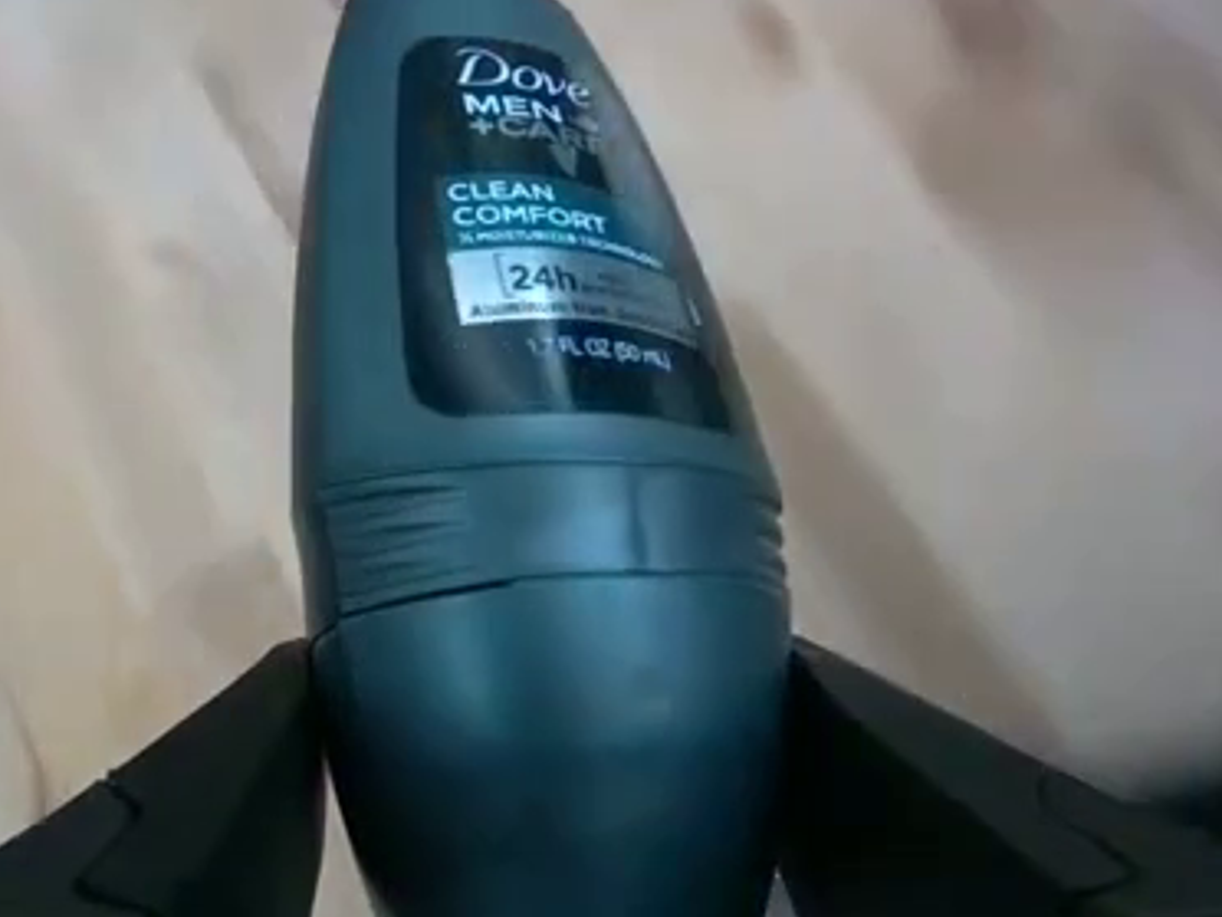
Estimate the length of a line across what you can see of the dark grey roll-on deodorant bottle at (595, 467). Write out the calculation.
Real size ≈ 4.4 cm
Edges: (295, 491), (763, 455)
Size in the image = √((763 − 295)² + (491 − 455)²) = 469 px
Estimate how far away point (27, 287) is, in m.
0.312
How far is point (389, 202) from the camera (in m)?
0.102
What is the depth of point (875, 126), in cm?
23.9
